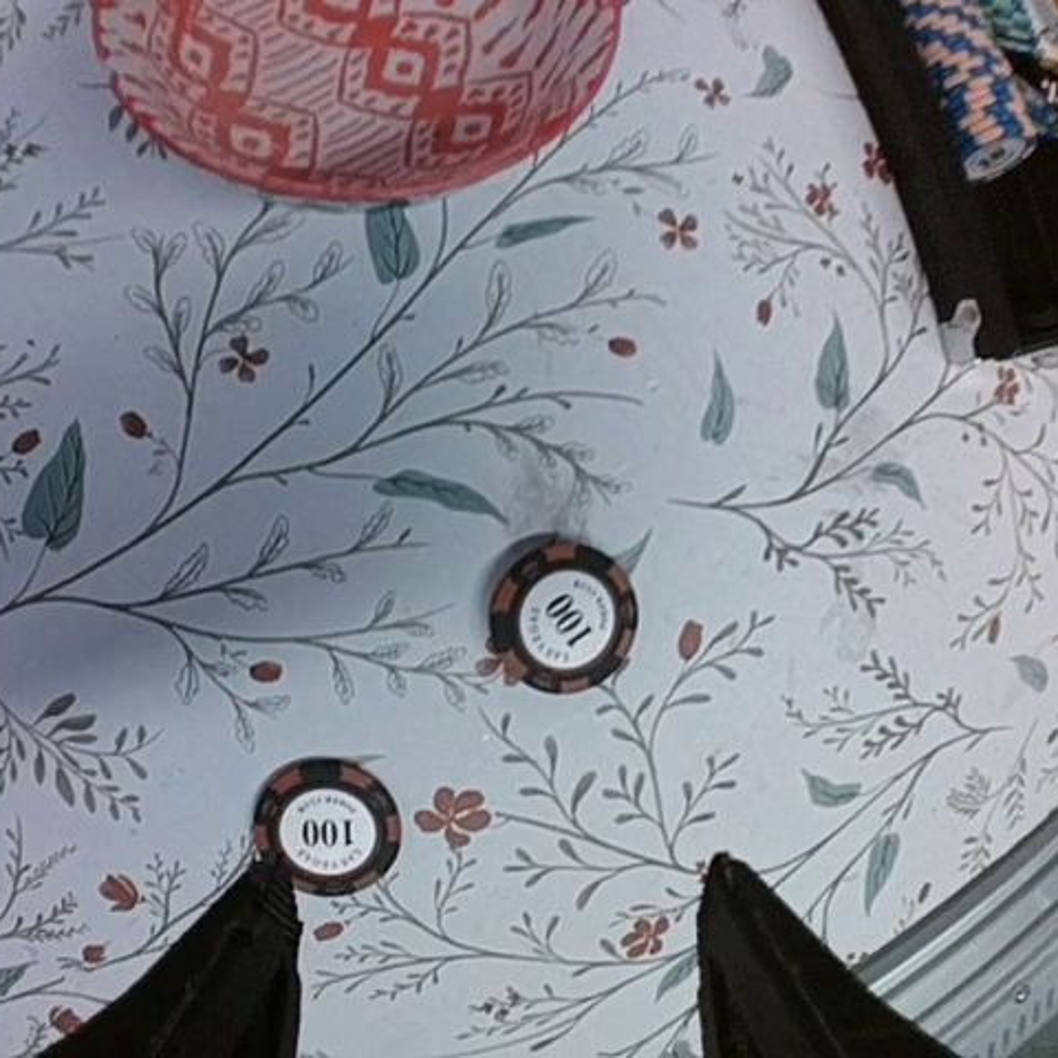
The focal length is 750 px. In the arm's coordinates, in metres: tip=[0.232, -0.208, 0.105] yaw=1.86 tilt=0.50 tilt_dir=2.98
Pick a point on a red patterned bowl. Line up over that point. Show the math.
Red patterned bowl: pixel (329, 100)
Going straight down, the gripper lands at: (408, 716)
Offset right in the image ≈ -0.024 m
Offset up in the image ≈ 0.164 m
Image right, in the arm's axes = (cos(yaw), sin(yaw)) = (cos(1.86), sin(1.86)) = (-0.285, 0.958)
Image up, in the arm's axes = (-sin(yaw), cos(yaw)) = (-0.958, -0.285)
Move = offset right * image right + offset up * image up = -0.024 * (-0.285, 0.958) + 0.164 * (-0.958, -0.285) = (-0.150, -0.070) m
Target = tip + move = (0.232, -0.208) + (-0.150, -0.070) = (0.082, -0.278) m
Distance to move = sqrt((-0.150)^2 + (-0.070)^2) = 0.166 m
Lined up before the move (within 0.02 m)? 0.166 >= 0.02, so no
